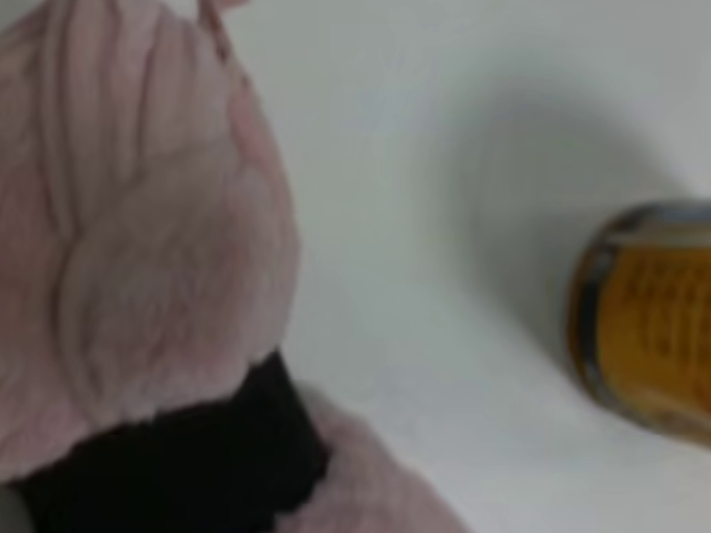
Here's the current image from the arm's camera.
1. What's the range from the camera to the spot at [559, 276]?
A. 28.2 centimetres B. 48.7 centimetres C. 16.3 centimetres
A
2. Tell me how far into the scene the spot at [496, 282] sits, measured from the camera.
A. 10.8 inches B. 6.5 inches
A
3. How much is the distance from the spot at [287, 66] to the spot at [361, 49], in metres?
0.020 metres
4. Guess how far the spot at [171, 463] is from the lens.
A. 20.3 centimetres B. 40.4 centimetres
A
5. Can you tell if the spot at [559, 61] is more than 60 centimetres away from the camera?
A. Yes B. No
B
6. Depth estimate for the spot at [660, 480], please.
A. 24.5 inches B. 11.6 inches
B
